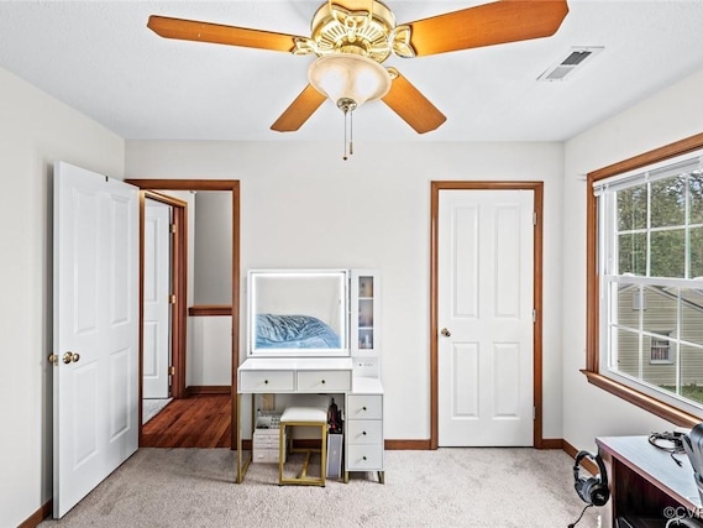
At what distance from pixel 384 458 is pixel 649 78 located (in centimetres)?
282

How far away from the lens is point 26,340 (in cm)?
222

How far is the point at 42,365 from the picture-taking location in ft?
7.66

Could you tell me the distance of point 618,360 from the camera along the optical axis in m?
2.75

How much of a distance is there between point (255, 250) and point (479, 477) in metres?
2.27

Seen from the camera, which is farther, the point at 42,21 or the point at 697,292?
the point at 697,292

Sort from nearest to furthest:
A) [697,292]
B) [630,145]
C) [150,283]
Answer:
1. [697,292]
2. [630,145]
3. [150,283]

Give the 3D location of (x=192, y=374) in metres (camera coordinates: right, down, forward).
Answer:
(-1.75, 1.21, 4.56)

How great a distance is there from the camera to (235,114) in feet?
8.68

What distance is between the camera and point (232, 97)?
2.37 m

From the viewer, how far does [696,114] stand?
2065 millimetres

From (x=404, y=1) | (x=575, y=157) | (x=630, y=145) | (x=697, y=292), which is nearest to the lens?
(x=404, y=1)

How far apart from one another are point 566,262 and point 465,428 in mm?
1499

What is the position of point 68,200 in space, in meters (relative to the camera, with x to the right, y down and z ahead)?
(-1.64, -0.36, 2.40)

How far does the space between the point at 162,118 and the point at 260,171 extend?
775 millimetres

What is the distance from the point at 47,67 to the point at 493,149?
9.42 ft

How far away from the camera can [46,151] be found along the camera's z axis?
93.1 inches

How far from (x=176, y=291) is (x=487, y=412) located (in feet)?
10.7

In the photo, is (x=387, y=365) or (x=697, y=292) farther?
(x=387, y=365)

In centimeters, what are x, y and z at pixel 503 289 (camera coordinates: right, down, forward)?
(118, 20, 327)

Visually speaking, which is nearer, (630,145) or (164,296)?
(630,145)

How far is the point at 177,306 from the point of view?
14.5 feet

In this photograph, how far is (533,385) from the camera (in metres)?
3.27
